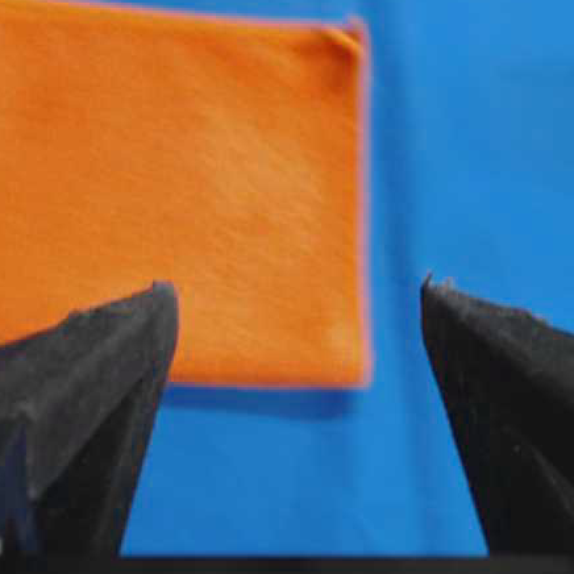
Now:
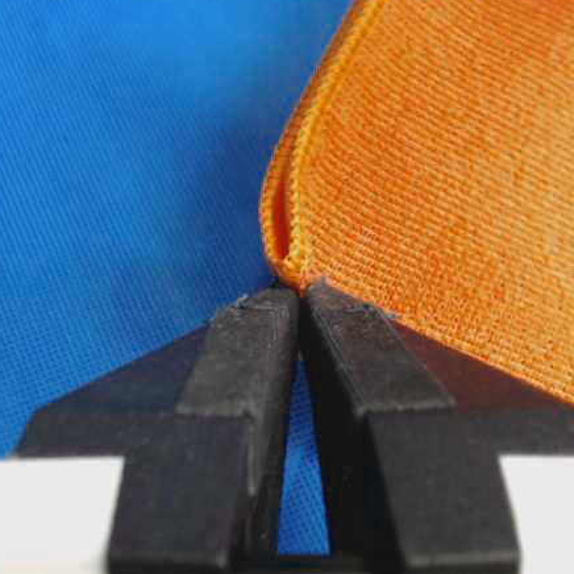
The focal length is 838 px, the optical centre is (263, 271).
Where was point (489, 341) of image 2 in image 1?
out of view
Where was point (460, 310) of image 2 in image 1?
out of view
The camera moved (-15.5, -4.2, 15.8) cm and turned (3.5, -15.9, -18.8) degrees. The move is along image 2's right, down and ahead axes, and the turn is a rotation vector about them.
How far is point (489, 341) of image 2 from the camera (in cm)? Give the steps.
Same point in image 1: out of view, so can't triangulate
Depth ≈ 18.0 cm
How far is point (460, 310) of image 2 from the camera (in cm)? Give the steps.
Same point in image 1: out of view, so can't triangulate
Depth ≈ 18.1 cm
